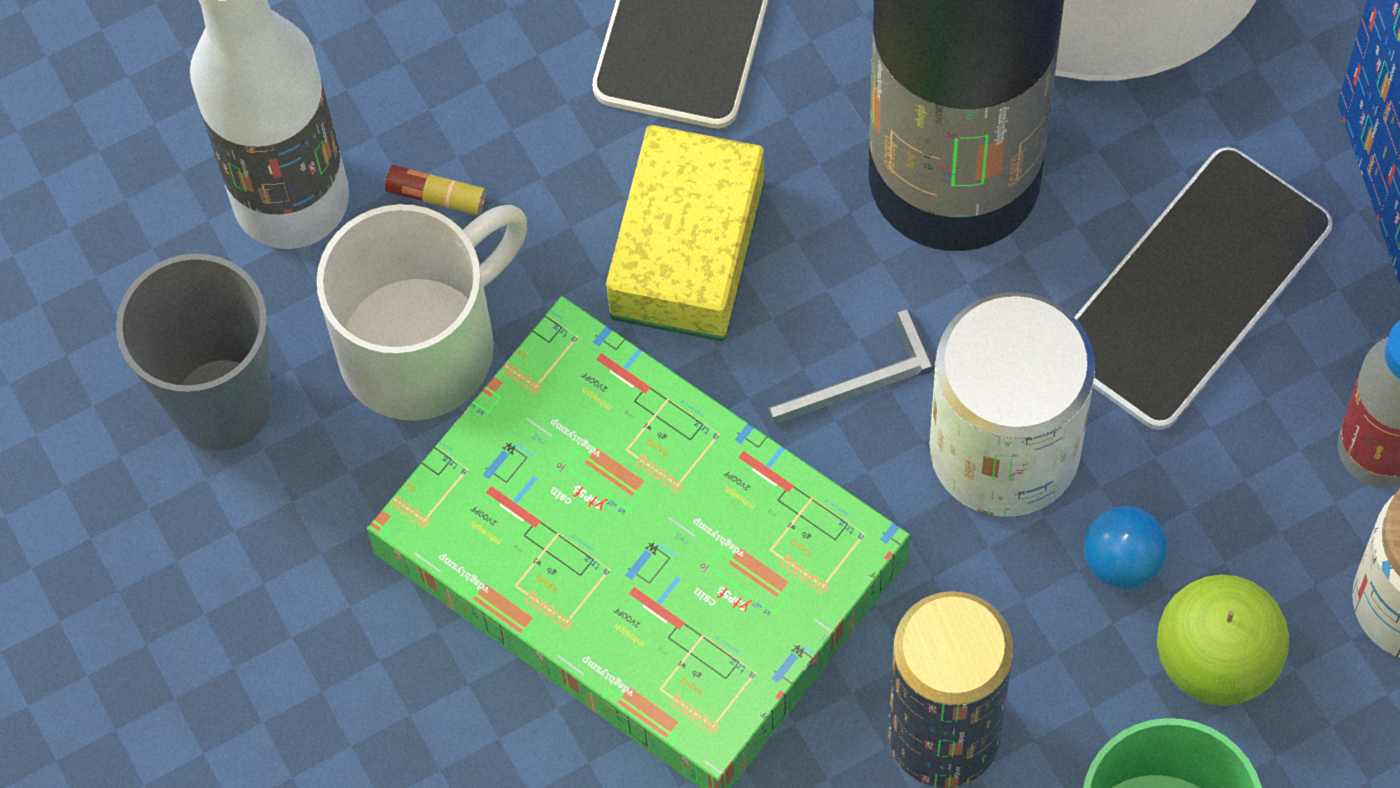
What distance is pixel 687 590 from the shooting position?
1.77 m

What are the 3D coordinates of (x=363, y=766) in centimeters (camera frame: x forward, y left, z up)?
(177.8, 16.1, -17.8)

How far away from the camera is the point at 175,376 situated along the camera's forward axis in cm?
184.3

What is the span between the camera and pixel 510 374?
1816mm

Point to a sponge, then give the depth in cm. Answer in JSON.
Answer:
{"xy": [686, 233], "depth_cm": 183.8}

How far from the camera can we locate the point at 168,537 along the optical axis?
1.83 metres

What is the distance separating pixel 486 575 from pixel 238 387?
14.8 centimetres

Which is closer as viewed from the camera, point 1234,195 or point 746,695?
point 746,695

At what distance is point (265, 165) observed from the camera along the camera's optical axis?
5.901ft

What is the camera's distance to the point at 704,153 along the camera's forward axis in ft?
6.08

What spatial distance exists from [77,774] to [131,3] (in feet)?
1.38

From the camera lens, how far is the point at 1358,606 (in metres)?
1.78

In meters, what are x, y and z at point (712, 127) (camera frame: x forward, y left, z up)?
(1.904, -0.006, 0.136)

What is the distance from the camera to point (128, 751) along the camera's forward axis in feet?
5.85

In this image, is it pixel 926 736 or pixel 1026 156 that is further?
pixel 1026 156

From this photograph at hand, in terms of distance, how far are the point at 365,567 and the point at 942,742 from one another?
308mm

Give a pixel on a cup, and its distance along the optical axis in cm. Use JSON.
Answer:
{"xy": [200, 343], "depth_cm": 184.1}

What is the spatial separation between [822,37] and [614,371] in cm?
23.0
